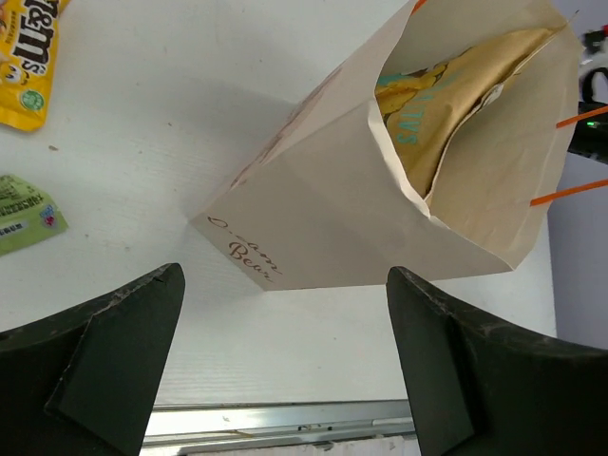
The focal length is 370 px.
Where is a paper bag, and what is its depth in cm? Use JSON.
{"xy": [324, 211], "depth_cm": 21.6}
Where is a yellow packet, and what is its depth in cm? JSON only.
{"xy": [28, 21], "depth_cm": 29.7}
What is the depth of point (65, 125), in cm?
32.5
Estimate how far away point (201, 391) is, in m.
0.35
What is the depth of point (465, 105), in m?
0.21
